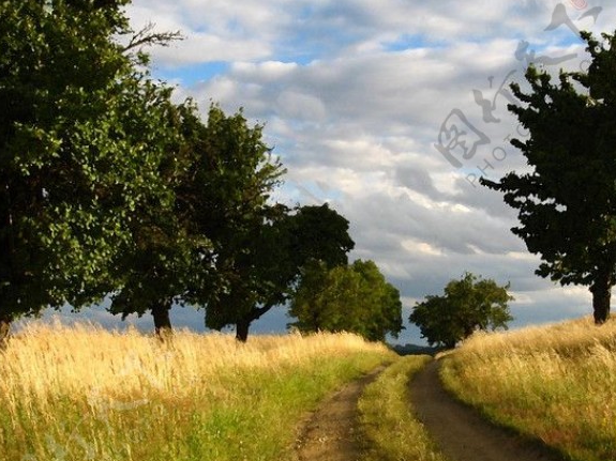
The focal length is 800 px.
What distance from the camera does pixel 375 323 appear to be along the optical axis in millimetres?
72589

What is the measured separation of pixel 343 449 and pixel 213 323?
2307cm

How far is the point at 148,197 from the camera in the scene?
21518mm

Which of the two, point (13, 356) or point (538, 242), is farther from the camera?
point (538, 242)

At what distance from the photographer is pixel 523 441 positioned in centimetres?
1367

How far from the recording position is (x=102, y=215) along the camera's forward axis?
16.8m

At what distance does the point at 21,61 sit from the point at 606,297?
2548 cm

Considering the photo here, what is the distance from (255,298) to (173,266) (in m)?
8.32

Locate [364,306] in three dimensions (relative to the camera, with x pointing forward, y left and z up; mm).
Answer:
(62543, -4460, -5920)

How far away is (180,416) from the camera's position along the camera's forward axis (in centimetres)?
1268

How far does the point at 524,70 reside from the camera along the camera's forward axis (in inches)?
421

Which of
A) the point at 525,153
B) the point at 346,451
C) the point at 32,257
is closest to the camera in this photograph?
the point at 346,451

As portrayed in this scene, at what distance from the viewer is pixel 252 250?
31394mm

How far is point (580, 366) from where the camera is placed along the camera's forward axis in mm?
19077

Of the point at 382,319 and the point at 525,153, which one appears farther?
the point at 382,319

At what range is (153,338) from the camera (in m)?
20.5

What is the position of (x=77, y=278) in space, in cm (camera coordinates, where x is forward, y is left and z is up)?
(1675, 473, -99)

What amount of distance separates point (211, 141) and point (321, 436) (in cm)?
1728

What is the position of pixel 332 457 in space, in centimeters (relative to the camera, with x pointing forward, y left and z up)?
(1317, -41, -371)

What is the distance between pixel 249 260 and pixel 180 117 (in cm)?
629

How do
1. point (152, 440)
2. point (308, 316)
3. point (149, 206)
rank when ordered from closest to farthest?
point (152, 440), point (149, 206), point (308, 316)

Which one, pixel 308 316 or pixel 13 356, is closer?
pixel 13 356

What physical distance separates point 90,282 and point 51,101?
179 inches
